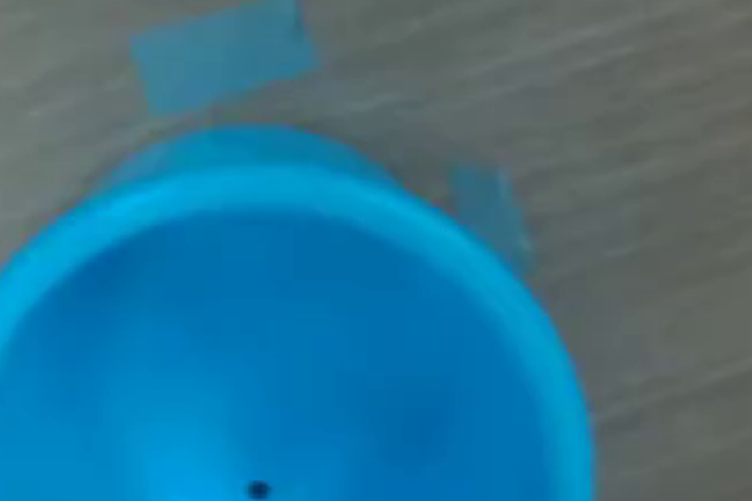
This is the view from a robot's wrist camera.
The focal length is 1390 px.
Input: gripper aperture needed for the blue tape scrap at (201,62) in millimetres?
Output: approximately 17 mm
Input: Report the depth value at the blue tape scrap at (201,62). (in millimetres)
Output: approximately 269 mm
Input: In the real world, how long is the blue tape scrap at (201,62) in millimetres?
Output: approximately 33 mm
